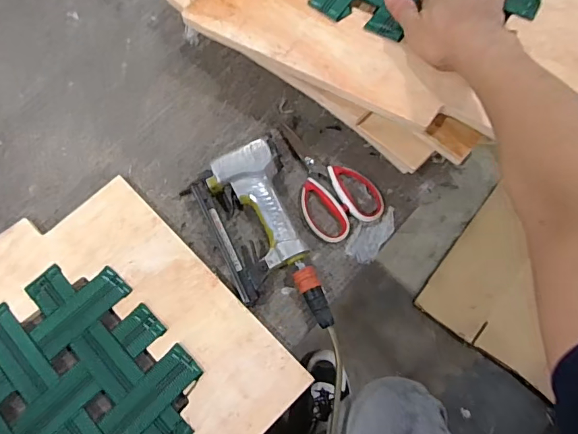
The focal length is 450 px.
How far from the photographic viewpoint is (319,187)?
1.979 feet

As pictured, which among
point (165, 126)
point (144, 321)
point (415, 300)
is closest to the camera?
point (144, 321)

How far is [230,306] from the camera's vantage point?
53.9 centimetres

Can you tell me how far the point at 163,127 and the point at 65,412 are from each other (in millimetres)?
394

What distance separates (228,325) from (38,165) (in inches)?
14.13

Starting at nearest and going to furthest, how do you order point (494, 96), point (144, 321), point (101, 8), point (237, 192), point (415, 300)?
point (494, 96)
point (144, 321)
point (237, 192)
point (101, 8)
point (415, 300)

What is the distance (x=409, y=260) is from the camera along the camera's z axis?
1.082 m

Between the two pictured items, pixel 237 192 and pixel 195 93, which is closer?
pixel 237 192

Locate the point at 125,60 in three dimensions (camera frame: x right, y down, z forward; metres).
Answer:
(-0.256, -0.243, 0.696)

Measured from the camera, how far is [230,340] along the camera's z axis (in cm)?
52.5

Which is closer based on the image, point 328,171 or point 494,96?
point 494,96

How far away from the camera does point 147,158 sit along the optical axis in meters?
0.626

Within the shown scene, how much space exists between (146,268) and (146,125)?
0.222 m

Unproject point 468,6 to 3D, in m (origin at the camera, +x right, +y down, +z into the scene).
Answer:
(0.191, -0.225, 0.504)

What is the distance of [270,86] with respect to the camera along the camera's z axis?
26.26 inches

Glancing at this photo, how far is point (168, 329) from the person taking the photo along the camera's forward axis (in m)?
0.526

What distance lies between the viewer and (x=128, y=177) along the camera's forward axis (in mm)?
614

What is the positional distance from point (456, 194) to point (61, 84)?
95.4 cm

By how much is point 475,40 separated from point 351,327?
703 mm

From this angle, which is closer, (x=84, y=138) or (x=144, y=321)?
(x=144, y=321)

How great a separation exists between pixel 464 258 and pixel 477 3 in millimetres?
642

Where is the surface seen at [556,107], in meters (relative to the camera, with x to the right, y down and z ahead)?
(0.215, -0.087, 0.379)

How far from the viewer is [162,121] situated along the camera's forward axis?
65.1cm
